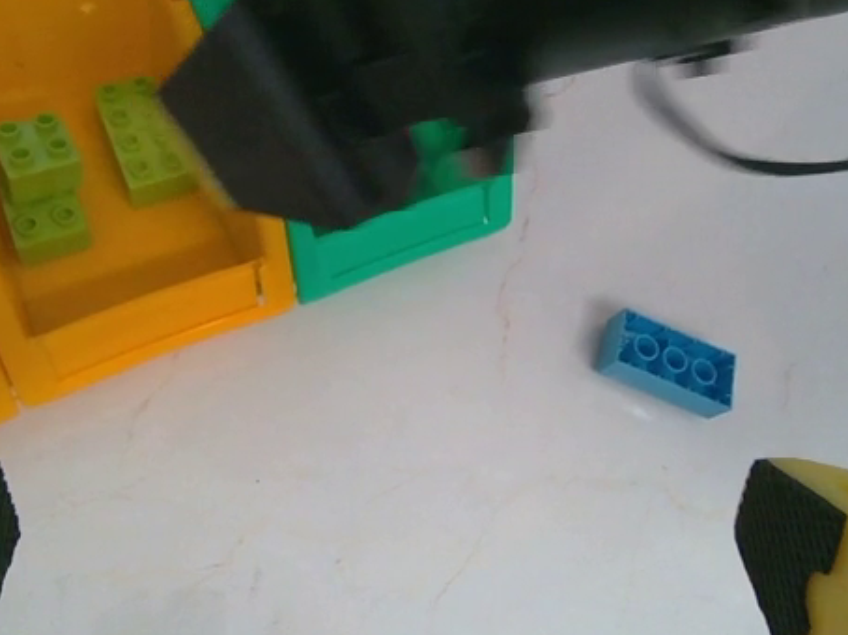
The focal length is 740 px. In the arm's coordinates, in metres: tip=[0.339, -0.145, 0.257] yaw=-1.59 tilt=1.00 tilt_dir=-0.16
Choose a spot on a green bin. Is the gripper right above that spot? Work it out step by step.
Green bin: at (395, 245)
Where the gripper would land: (242, 605)
Offset right in the picture ~ 0.058 m
Offset up in the picture ~ 0.150 m
Picture right, in the arm's axes = (cos(yaw), sin(yaw)) = (cos(-1.59), sin(-1.59)) = (-0.019, -1.000)
Picture up, in the arm's axes = (-sin(yaw), cos(yaw)) = (1.000, -0.019)
Move = offset right * picture right + offset up * picture up = 0.058 * (-0.019, -1.000) + 0.150 * (1.000, -0.019) = (0.149, -0.061) m
Goal = tip + move = (0.339, -0.145) + (0.149, -0.061) = (0.488, -0.206) m
Distance to move = sqrt(0.149**2 + (-0.061)**2) = 0.161 m
Lined up (within 0.02 m)? 0.161 >= 0.02, so no
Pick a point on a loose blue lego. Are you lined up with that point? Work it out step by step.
Loose blue lego: at (665, 361)
Where the gripper would land: (242, 605)
Offset right in the picture ~ 0.201 m
Offset up in the picture ~ 0.110 m
Picture right, in the arm's axes = (cos(yaw), sin(yaw)) = (cos(-1.59), sin(-1.59)) = (-0.019, -1.000)
Picture up, in the arm's axes = (-sin(yaw), cos(yaw)) = (1.000, -0.019)
Move = offset right * picture right + offset up * picture up = 0.201 * (-0.019, -1.000) + 0.110 * (1.000, -0.019) = (0.106, -0.203) m
Goal = tip + move = (0.339, -0.145) + (0.106, -0.203) = (0.445, -0.348) m
Distance to move = sqrt(0.106**2 + (-0.203)**2) = 0.229 m
Lined up (within 0.02 m)? 0.229 >= 0.02, so no
